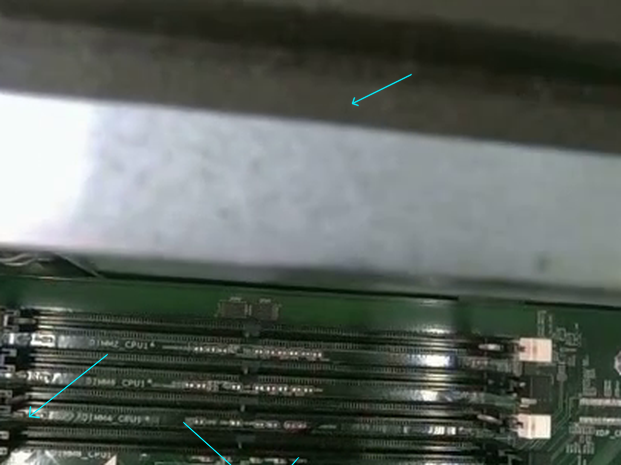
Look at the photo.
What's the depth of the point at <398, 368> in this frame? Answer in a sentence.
It's about 17.8 cm away.
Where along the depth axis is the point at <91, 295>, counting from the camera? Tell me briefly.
Estimated at 16.8 cm.
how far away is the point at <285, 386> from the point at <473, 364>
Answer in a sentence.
The distance is about 5.7 cm.
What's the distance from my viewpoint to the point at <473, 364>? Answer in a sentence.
That's 18.1 cm.
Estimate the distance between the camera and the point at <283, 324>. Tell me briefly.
Approximately 17.5 cm.
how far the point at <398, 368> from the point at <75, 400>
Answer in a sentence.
My estimate is 9.2 cm.
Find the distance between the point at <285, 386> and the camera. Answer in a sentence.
I'd estimate 17.2 cm.
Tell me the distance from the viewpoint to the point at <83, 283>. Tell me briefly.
16.8 cm from the camera.
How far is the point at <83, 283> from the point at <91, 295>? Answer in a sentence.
It's about 0.4 cm.
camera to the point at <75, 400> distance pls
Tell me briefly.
Looks like 16.2 cm.
